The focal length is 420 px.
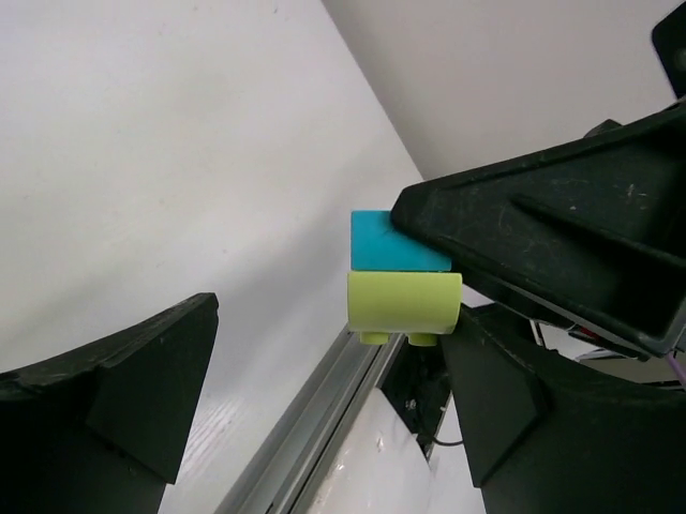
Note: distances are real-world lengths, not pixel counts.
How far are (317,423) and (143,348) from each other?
0.31 metres

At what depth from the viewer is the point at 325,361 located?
408 mm

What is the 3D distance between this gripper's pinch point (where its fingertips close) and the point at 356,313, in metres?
0.03

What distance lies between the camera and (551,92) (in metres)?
0.57

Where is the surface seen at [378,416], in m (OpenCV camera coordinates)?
(0.037, 0.158, 0.427)

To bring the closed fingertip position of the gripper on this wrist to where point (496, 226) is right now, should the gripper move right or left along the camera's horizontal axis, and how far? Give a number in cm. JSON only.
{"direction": "right", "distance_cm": 5.0}

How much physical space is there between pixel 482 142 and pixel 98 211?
1.806 feet

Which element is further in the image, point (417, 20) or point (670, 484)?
point (417, 20)

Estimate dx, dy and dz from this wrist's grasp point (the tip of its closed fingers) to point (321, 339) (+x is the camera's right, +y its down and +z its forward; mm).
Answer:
(-15, 60, 261)

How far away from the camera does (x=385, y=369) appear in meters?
0.46

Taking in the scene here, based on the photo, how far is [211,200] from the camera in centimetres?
36.2

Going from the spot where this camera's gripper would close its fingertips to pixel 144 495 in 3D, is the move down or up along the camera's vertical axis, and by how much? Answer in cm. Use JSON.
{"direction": "down", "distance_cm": 4.0}

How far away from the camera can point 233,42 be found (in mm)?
442

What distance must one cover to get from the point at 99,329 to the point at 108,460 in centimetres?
21.3

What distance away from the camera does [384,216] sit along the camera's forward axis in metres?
0.13

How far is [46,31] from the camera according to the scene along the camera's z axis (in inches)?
11.78

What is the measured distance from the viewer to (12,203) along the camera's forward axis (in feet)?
0.83

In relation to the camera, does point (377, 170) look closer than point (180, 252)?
No

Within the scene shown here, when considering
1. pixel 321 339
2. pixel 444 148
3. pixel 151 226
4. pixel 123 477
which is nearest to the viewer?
pixel 123 477

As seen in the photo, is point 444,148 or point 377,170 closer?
point 377,170

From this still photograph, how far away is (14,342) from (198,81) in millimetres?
269

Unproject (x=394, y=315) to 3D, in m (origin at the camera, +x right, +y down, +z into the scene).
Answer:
(0.015, 0.016, 0.123)

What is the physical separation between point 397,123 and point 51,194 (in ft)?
1.78

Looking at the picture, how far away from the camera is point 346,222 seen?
494 mm

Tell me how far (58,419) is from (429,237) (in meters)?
0.09

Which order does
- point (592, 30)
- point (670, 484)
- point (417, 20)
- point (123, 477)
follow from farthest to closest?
point (417, 20) → point (592, 30) → point (123, 477) → point (670, 484)

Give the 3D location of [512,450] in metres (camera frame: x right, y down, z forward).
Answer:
(0.035, 0.039, 0.087)
